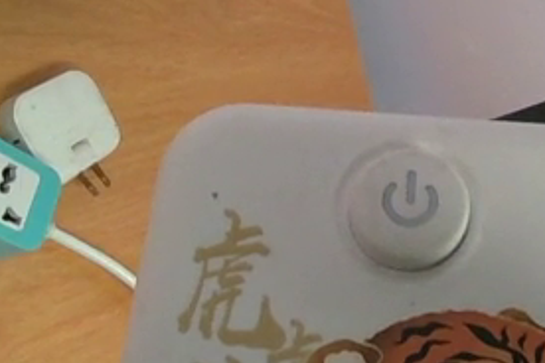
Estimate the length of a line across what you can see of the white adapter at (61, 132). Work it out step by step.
Real span ≈ 7.3 cm
Edge pixels: (37, 86), (92, 190)
Apparent span = √((92 - 37)² + (190 - 86)²) = 118 px
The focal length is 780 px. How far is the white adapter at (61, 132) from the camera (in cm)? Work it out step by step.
Depth = focal length · real span / apparent span = 780 · 7.3 / 118 = 48.3 cm
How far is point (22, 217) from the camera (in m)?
0.399
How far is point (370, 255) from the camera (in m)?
0.083
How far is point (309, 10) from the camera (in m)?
0.738
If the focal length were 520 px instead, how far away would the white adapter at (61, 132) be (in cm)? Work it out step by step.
Depth = focal length · real span / apparent span = 520 · 7.3 / 118 = 32.2 cm
